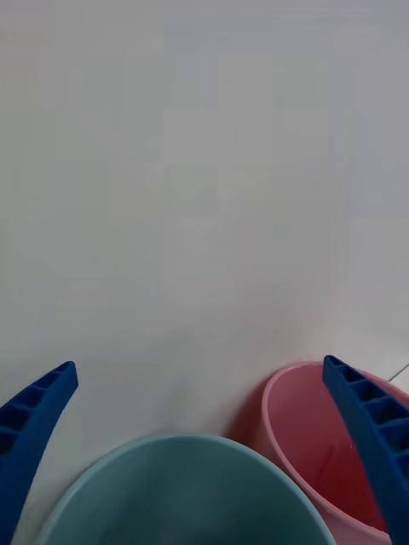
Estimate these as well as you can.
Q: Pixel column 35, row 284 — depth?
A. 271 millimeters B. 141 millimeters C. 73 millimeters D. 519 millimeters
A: B.
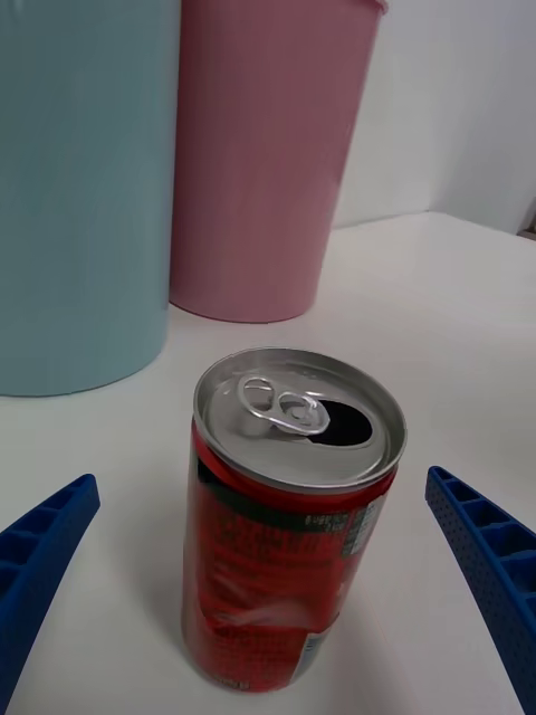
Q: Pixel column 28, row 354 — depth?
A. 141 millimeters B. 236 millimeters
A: B.
